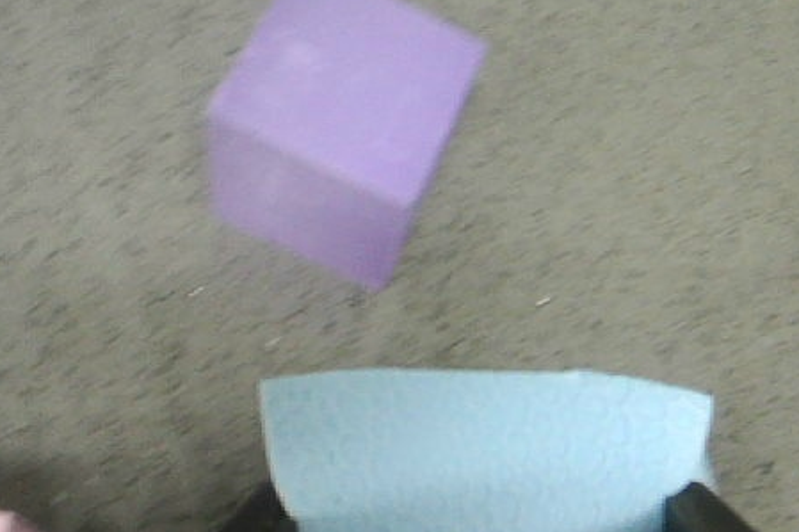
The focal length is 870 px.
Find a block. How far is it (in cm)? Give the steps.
Position in the image: (338, 104)
Edge pixels: (229, 72), (434, 163)
Size in the image = √((434 - 229)² + (163 - 72)²) = 224 px
Real size ≈ 5.9 cm
Distance from the camera = focal length × real size / size in the image = 870 × 5.9 / 224 = 22.9 cm
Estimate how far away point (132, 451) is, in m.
0.252
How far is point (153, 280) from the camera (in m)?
0.270
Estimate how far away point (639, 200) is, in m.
0.327
